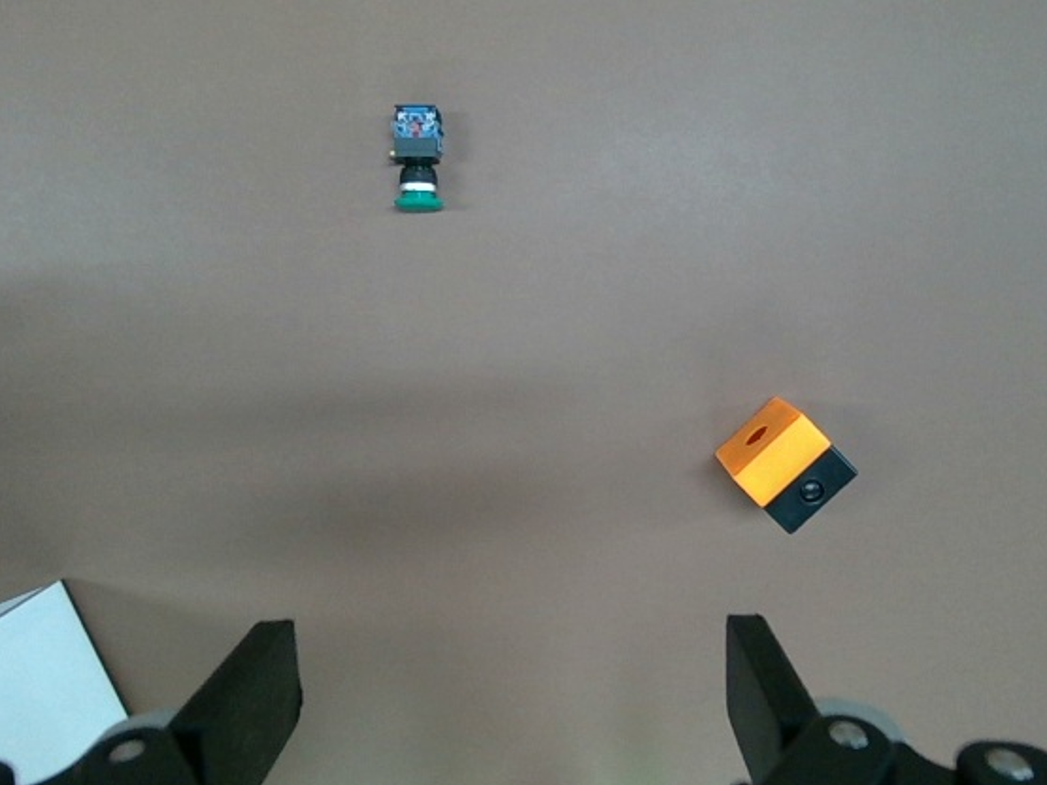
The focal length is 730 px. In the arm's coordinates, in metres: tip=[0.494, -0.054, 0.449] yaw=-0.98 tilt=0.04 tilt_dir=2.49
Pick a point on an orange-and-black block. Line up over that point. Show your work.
Orange-and-black block: pixel (780, 459)
Going straight down, the gripper lands at: (562, 364)
Error right in the picture ≈ 0.165 m
Error up in the picture ≈ -0.065 m
Picture right, in the arm's axes = (cos(yaw), sin(yaw)) = (cos(-0.98), sin(-0.98)) = (0.557, -0.830)
Picture up, in the arm's axes = (-sin(yaw), cos(yaw)) = (0.830, 0.557)
Move = error right × picture right + error up × picture up = 0.165 × (0.557, -0.830) + (-0.065) × (0.830, 0.557) = (0.038, -0.173) m
Goal = tip + move = (0.494, -0.054) + (0.038, -0.173) = (0.532, -0.227) m
Length of the move = √(0.038² + (-0.173)²) = 0.177 m
Lined up to begin with (within 0.02 m)? 0.177 ≥ 0.02, so no
